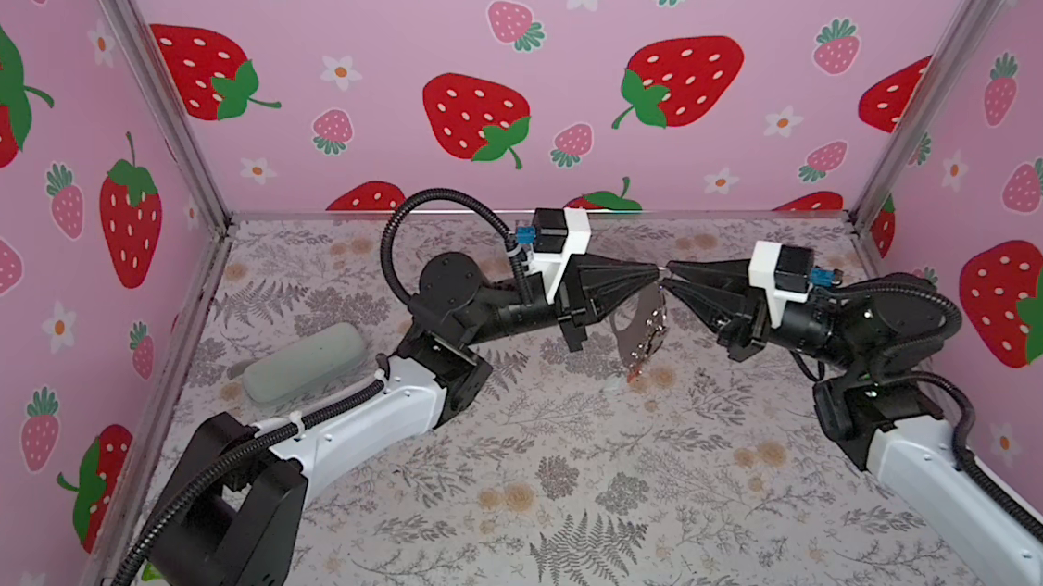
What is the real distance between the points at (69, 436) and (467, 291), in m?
0.594
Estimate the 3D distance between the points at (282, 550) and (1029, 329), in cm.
93.8
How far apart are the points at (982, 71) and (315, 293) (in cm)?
106.3
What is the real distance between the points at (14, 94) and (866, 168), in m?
1.282
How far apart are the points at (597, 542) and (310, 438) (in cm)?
50.3
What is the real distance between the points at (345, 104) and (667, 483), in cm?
76.2
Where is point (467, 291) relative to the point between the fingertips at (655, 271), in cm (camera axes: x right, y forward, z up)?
-17.9, -6.9, -1.8
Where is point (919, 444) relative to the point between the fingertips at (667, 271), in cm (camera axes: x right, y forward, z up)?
17.7, -11.5, -14.2
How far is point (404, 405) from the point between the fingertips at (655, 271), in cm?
27.0
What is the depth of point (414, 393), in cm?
59.6
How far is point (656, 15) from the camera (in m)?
0.979
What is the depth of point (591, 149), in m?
1.176
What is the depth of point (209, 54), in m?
1.023
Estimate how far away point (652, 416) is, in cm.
98.8
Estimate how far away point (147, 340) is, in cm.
104.2
